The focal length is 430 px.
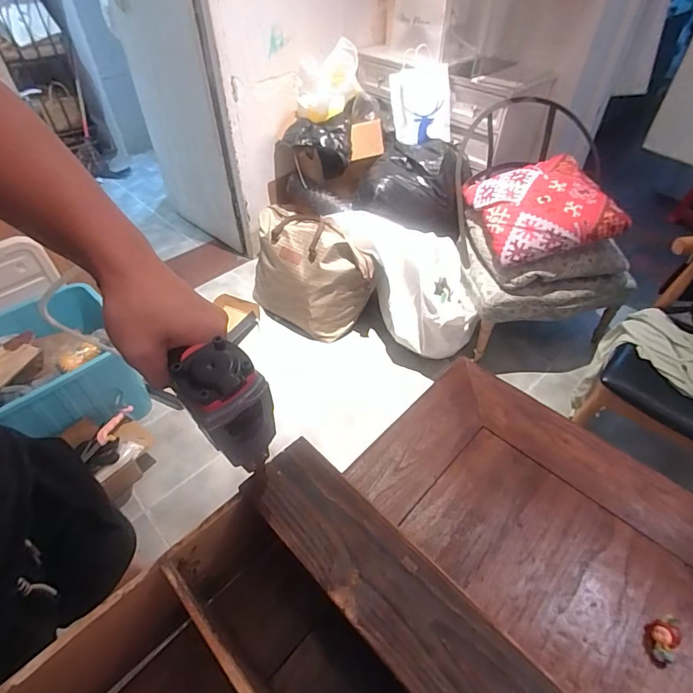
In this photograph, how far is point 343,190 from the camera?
5.992ft

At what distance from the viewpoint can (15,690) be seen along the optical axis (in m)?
0.339

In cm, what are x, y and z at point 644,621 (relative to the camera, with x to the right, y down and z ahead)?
(34.9, 32.2, 50.7)

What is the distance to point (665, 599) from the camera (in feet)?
1.712

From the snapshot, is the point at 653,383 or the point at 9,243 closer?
the point at 653,383

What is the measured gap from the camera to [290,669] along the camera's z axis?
0.478 m

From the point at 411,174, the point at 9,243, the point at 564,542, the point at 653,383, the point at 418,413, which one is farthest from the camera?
the point at 411,174

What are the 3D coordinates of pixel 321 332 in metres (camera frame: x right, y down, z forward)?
(-0.106, -0.061, 1.859)

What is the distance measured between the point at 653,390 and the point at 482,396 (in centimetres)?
71.3

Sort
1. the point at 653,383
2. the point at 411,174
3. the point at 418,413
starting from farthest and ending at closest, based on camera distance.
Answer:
the point at 411,174, the point at 653,383, the point at 418,413

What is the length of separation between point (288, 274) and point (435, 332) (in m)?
0.658

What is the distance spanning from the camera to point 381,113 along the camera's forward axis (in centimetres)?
179.8

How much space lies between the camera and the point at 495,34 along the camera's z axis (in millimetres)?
1706

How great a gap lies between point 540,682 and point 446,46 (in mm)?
2255

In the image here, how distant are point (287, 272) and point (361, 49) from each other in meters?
1.133

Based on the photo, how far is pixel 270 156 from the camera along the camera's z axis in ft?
6.392

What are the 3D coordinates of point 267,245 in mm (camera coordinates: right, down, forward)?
(-342, -438, 1856)

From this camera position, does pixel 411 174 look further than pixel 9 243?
Yes

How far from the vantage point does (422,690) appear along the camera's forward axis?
0.318 m

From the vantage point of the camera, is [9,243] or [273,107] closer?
[9,243]

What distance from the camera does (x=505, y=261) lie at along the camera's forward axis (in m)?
1.472

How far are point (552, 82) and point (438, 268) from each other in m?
0.895
